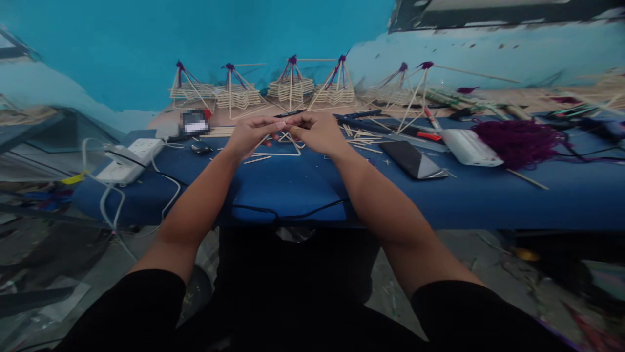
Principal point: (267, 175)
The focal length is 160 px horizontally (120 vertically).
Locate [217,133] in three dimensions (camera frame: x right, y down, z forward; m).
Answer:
(-0.160, -0.179, 0.504)

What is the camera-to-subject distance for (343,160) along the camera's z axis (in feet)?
0.913

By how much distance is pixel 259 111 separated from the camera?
0.579 m

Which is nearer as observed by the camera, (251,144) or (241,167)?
(251,144)

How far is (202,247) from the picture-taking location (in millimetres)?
1028

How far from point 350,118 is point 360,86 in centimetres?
32.7

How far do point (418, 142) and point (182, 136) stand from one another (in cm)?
68.5

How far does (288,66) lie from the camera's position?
51.5 cm

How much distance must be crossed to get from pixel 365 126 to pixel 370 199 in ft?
1.107

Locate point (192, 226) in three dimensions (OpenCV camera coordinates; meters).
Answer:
(-0.132, 0.119, 0.277)

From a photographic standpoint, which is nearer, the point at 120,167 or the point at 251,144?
the point at 251,144

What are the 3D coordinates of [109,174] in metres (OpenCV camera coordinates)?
(-0.377, -0.004, 0.378)

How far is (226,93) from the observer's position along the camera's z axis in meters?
0.542

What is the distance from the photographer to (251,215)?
0.359 metres

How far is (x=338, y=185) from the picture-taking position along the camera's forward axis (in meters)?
0.340

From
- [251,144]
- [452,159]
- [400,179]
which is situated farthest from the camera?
[452,159]

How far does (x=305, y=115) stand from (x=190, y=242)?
0.369 meters

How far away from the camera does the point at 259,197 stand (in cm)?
34.0

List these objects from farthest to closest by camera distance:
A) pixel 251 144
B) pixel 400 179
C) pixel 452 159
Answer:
pixel 452 159
pixel 400 179
pixel 251 144

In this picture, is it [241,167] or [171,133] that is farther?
[171,133]

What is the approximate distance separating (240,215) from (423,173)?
0.430m

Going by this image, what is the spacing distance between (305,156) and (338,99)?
34.2 centimetres

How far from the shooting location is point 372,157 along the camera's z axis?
1.308ft
